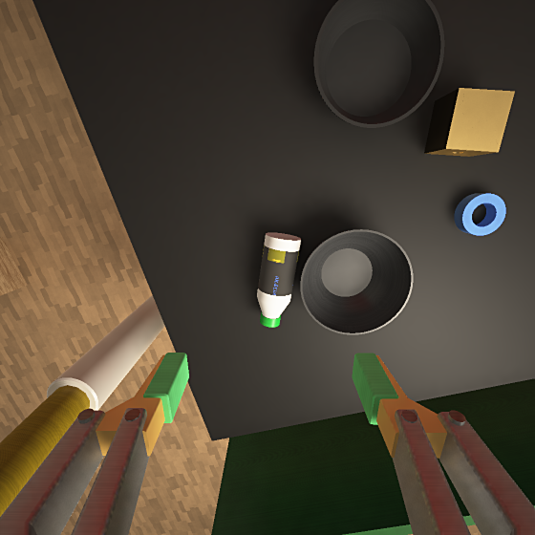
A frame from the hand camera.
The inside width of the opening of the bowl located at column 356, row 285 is 14.2cm.
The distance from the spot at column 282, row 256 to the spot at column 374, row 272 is 14.9cm.
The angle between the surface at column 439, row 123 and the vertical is 0 degrees.
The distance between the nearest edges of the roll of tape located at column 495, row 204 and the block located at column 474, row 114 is 5.0cm.
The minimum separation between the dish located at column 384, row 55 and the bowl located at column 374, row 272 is 11.9cm.
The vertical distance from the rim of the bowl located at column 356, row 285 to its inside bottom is 5.3cm.
